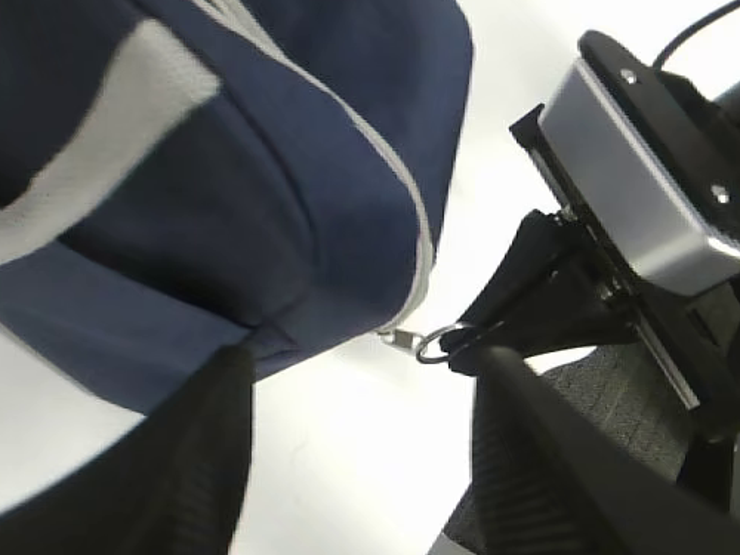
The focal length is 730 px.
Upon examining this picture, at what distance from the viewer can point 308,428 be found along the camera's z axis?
369 mm

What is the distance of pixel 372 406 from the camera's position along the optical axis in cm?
38.6

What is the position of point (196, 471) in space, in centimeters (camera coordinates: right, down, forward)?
(-1.9, 2.2, 8.3)

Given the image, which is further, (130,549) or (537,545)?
(537,545)

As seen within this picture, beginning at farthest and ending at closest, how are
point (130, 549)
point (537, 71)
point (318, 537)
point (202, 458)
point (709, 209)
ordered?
1. point (537, 71)
2. point (318, 537)
3. point (709, 209)
4. point (202, 458)
5. point (130, 549)

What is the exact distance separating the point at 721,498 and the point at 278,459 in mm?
303

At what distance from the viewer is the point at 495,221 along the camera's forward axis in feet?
1.475

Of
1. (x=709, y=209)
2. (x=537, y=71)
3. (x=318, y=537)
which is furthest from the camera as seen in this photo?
(x=537, y=71)

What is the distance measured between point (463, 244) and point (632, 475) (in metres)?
0.355

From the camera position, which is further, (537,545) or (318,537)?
(318,537)

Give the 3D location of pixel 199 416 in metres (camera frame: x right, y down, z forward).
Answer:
(-0.021, 0.017, 0.091)

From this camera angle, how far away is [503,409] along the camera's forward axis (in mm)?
104

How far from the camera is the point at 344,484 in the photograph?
370 millimetres

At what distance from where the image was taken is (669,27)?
576 millimetres

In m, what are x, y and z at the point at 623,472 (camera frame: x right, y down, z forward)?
(0.028, 0.022, 0.085)

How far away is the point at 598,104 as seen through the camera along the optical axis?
200mm

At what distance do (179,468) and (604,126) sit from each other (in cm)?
16.0

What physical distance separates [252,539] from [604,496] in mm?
295

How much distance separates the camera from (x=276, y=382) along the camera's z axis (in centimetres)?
36.6

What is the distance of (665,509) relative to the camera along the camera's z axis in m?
0.077

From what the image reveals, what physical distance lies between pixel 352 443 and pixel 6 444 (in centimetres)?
15.9

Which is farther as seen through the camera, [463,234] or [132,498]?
[463,234]

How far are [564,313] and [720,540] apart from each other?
162mm
